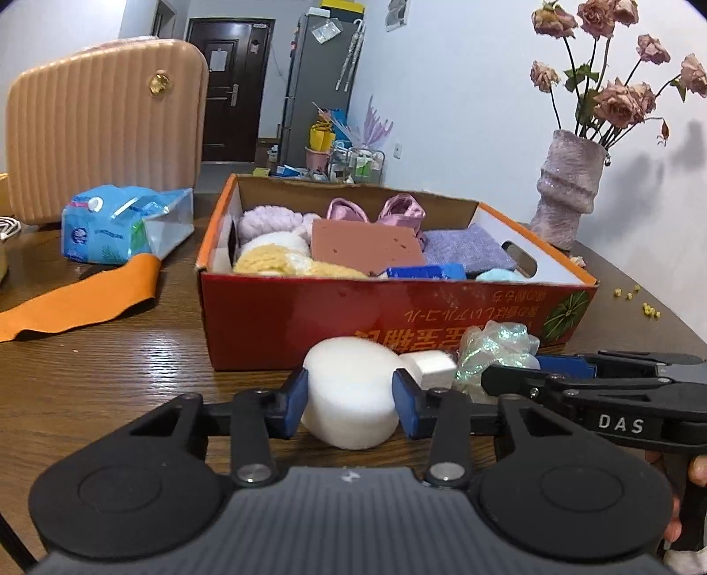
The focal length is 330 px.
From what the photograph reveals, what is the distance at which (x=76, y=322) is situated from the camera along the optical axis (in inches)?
7.55

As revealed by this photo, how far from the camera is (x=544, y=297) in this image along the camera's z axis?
0.229m

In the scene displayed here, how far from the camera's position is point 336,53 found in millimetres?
2334

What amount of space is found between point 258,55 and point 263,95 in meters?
0.609

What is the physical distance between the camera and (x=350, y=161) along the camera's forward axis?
1889 millimetres

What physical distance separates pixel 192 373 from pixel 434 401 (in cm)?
15.4

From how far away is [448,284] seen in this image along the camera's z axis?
0.195 m

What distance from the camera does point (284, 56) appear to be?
11.628 ft

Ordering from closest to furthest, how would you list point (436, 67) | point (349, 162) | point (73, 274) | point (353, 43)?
point (73, 274), point (436, 67), point (349, 162), point (353, 43)

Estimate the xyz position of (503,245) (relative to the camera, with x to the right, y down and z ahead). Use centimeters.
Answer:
(18.9, -6.3, 38.3)

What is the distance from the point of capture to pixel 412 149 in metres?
1.645

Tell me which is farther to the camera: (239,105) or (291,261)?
(239,105)

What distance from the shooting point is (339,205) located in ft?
1.226

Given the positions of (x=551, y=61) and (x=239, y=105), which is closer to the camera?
(x=551, y=61)

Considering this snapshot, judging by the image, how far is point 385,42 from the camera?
1.861 metres

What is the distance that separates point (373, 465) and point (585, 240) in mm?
868

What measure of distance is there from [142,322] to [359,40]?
3.059m

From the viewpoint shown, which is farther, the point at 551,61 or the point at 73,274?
the point at 551,61

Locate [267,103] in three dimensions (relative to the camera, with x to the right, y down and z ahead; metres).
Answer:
(-1.165, -2.605, 3.848)

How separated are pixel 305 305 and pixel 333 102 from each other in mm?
2965

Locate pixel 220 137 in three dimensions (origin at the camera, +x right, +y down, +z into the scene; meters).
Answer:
(-1.815, -2.153, 3.906)

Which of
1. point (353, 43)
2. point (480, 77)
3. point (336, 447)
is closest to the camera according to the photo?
point (336, 447)

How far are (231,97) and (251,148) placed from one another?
817 mm
